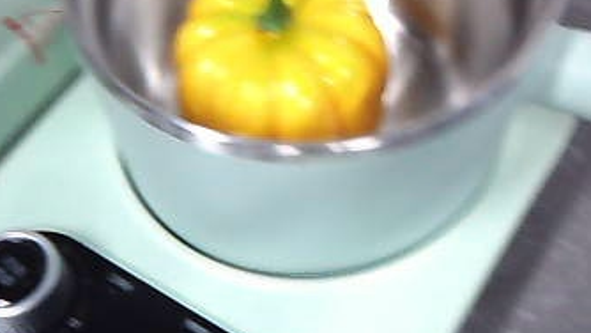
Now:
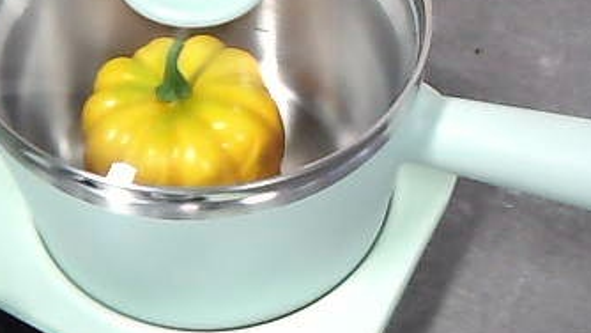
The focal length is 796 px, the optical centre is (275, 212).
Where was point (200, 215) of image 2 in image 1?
[299, 159]
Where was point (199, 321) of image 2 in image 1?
[287, 268]
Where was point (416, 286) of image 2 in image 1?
[517, 236]
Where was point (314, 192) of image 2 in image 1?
[425, 138]
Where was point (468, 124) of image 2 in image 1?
out of view
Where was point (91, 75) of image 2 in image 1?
out of view
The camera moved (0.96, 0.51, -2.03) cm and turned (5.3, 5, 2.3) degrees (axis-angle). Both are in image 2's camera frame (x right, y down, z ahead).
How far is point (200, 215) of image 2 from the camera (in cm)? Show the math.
Match in image 1: (299, 159)
Lens distortion: small
Corrected for the turn = (299, 159) rotated by (-5.3, -5, -2.3) degrees = (229, 233)
Parallax in x = 229 − 200 = 29 px
Pixels from centre = 229 − 275 = -46 px
Depth = (focal length × move right − pixels from centre × move ahead) ÷ parallax = (796 × 0.96 − (-46) × (-2.03)) ÷ 29 = (764.16 − 93.38) ÷ 29 = 670.78 ÷ 29 = 23.1 cm
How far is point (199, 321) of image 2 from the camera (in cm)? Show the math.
Match in image 1: (287, 268)
Lens distortion: small
Corrected for the turn = (287, 268) rotated by (-5.3, -5, -2.3) degrees = (221, 344)
Parallax in y = 344 − 321 = 23 px
Pixels from centre = 344 − 212 = 132 px
Depth = (focal length × move down − pixels from centre × move ahead) ÷ parallax = (796 × 0.51 − 132 × (-2.03)) ÷ 23 = (405.96 − (-267.96)) ÷ 23 = 673.92 ÷ 23 = 29.3 cm
